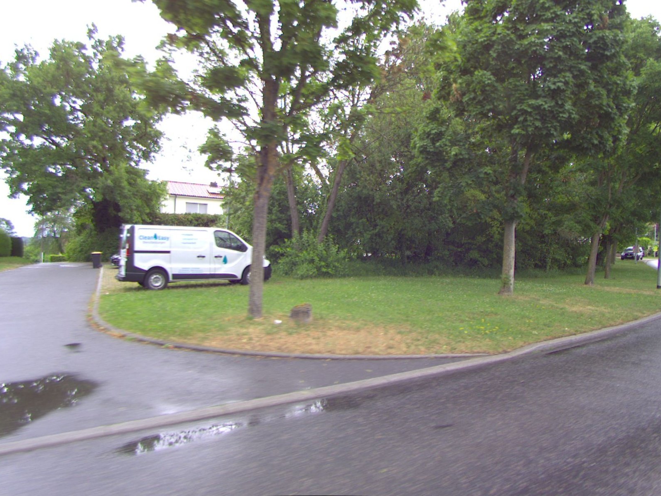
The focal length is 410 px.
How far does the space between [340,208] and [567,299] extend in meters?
9.76

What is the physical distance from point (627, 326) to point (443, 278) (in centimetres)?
660

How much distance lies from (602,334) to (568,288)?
6.47 metres

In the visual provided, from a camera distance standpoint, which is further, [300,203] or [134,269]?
[300,203]

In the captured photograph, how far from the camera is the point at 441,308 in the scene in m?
8.80

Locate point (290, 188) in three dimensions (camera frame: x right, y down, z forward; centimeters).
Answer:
(-161, -228, 1622)

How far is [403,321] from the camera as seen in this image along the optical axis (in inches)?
300

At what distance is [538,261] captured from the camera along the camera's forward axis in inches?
1095

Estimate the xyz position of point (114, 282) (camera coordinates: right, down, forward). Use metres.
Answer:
(-7.30, 1.12, 13.59)

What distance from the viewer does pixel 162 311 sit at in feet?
26.3

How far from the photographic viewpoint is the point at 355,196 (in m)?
16.6

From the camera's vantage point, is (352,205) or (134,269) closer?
(134,269)

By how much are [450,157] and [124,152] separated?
32307mm

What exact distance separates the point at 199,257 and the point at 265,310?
5900mm

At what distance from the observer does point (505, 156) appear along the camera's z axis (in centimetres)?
1200

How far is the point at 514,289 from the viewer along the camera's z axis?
40.5 ft

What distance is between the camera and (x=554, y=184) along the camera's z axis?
18.5 meters

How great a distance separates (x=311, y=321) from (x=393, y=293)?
13.1ft

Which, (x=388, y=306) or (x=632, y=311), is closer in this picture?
(x=388, y=306)

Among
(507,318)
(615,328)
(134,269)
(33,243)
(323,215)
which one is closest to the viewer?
(507,318)

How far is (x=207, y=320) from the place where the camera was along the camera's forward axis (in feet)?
23.4

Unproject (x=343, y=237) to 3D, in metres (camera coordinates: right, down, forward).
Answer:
(0.58, -0.45, 17.94)

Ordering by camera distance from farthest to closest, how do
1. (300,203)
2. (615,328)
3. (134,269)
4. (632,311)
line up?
(300,203), (134,269), (632,311), (615,328)
